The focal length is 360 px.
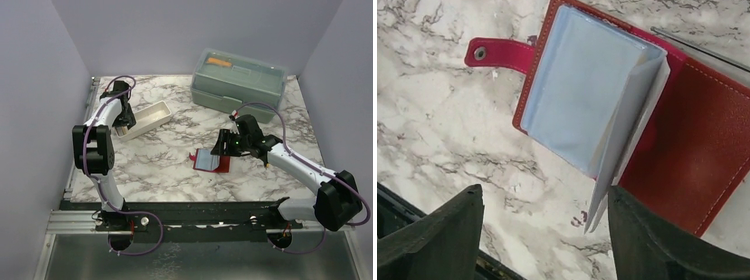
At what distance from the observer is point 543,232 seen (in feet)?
0.978

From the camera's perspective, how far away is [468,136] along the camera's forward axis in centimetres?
31.6

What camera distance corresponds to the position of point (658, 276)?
0.241ft

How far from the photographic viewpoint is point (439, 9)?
11.61 inches

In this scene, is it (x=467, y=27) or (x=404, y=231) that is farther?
(x=467, y=27)

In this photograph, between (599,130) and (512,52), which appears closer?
(599,130)

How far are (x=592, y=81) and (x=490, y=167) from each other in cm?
13.2

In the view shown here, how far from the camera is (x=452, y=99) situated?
0.314 m

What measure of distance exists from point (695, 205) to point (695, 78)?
7.6 centimetres

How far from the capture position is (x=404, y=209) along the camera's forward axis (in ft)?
1.325

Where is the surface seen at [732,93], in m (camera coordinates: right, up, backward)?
(0.090, 0.025, -0.190)

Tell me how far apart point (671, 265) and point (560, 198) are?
214 mm

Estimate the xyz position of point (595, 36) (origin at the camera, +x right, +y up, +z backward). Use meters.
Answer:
(0.020, 0.063, -0.218)

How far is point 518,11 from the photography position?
0.256 metres

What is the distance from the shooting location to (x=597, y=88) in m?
0.226

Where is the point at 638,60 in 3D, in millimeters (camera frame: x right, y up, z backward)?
(44, 46, -208)

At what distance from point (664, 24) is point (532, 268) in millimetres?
229

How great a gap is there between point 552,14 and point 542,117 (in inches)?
2.72

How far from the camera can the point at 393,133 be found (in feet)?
1.236

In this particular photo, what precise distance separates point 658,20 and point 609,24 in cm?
3.0

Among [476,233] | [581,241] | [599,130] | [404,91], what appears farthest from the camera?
[404,91]

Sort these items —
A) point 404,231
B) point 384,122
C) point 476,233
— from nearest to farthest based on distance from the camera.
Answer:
1. point 404,231
2. point 476,233
3. point 384,122

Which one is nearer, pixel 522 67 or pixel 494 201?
pixel 522 67
